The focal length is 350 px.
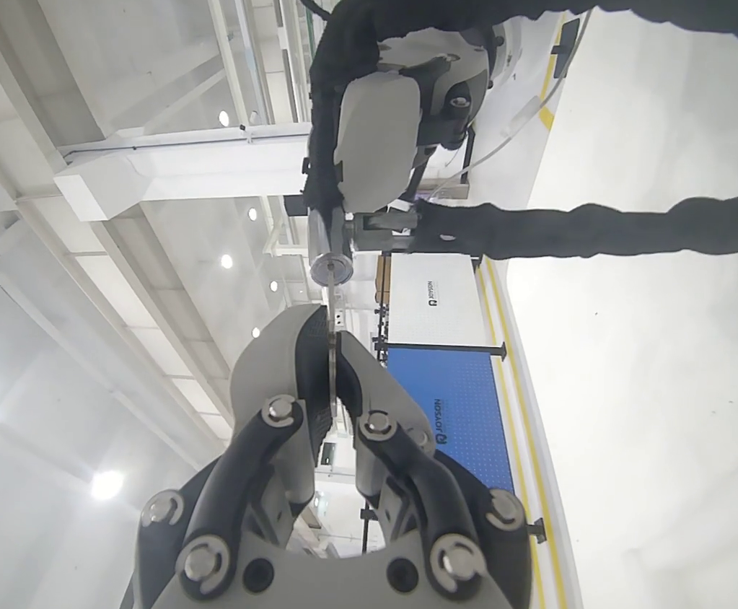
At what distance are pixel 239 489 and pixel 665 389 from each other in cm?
40.0

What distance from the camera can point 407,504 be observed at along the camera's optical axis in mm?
74

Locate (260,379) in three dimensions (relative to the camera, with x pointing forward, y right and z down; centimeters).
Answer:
(10.1, -3.3, 2.3)

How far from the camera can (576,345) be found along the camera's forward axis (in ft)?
1.644

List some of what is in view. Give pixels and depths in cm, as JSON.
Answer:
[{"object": "silver lock cylinder", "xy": [331, 270], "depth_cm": 14.7}, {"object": "flat silver metal key", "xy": [331, 375], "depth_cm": 11.1}]

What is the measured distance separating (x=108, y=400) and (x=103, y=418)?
24.7 cm

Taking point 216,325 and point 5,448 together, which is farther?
point 216,325

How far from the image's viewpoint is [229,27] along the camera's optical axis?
445.1 centimetres

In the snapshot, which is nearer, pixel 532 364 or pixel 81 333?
pixel 532 364

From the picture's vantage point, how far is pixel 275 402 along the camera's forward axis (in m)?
0.089

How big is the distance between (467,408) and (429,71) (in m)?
2.874

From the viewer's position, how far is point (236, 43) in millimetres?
4574

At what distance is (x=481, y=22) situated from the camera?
14.2cm

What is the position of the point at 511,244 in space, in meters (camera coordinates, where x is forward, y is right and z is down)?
(0.160, 0.063, -0.026)

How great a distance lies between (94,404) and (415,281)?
4530 millimetres

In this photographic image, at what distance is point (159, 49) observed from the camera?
4131 millimetres

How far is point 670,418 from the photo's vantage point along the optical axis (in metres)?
0.315
